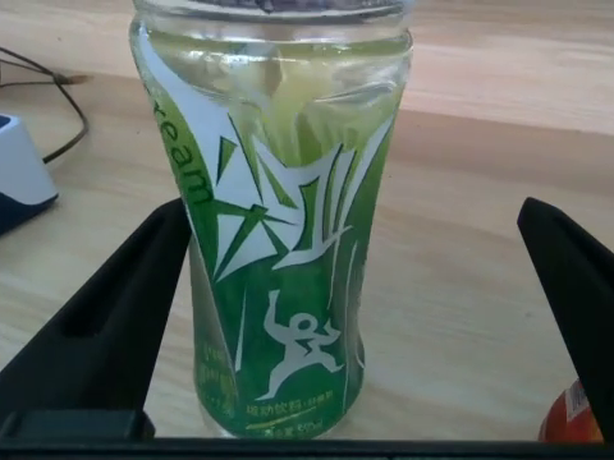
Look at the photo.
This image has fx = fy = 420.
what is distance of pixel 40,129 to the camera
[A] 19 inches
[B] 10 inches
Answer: [A] 19 inches
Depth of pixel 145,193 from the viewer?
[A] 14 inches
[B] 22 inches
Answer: [A] 14 inches
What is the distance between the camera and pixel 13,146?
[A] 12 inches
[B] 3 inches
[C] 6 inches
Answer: [A] 12 inches
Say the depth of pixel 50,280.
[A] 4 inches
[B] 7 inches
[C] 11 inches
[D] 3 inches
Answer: [C] 11 inches
